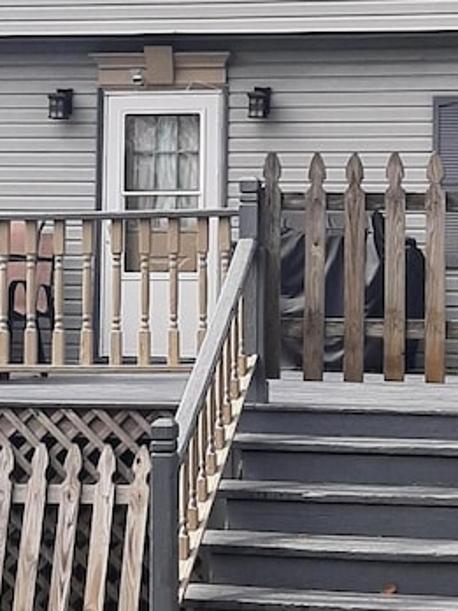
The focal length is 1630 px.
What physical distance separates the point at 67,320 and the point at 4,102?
5.87ft

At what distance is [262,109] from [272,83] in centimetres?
24

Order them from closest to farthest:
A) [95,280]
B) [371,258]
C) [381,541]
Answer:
[381,541], [95,280], [371,258]

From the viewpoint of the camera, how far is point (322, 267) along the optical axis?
25.9 ft

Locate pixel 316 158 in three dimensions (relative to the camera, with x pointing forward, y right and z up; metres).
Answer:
(7.93, 0.43, 0.72)

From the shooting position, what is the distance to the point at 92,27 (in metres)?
12.1

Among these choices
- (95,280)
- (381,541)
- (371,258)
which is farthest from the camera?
(371,258)

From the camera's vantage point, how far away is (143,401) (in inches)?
317

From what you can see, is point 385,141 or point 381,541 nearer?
point 381,541

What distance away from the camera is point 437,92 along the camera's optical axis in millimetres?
12089

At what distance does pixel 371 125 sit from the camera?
12.2 m

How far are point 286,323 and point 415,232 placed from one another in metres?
3.71

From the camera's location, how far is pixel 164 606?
21.4 feet

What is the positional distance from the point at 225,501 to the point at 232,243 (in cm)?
259

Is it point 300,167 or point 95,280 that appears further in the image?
point 300,167

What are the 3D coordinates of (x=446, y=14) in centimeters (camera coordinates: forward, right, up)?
(1150, 156, 208)

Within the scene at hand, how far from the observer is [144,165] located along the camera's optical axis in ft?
41.5

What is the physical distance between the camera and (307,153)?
40.5 ft

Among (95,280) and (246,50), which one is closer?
(95,280)

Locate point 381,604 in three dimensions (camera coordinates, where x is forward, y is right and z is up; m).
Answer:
(6.65, 0.62, -1.20)

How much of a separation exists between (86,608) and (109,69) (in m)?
5.69

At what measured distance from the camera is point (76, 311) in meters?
12.6

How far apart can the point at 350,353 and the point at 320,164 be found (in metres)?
0.96
